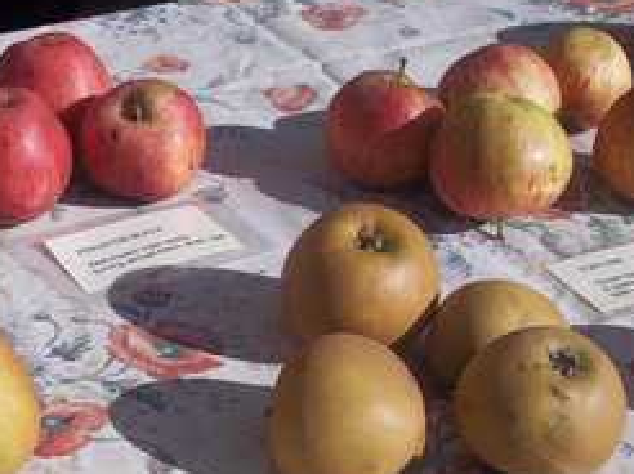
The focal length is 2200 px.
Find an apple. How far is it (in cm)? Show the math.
Position in the image: (359, 274)
Edges: (284, 289), (436, 261)
Apparent size = sqrt((436 - 284)^2 + (289 - 261)^2) = 155 px
Real size: about 6.5 cm
Depth = focal length * real size / apparent size = 2200 * 6.5 / 155 = 92.3 cm
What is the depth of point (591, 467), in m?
0.884
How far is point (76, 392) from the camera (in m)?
0.949
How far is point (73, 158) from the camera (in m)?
1.082
